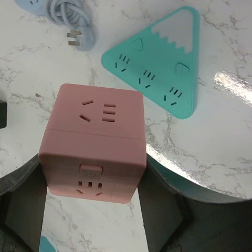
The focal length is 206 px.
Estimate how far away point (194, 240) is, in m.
0.06
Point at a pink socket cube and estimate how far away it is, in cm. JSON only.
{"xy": [95, 137], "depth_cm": 11.4}
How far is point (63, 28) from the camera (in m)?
0.35
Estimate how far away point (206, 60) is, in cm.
27.2
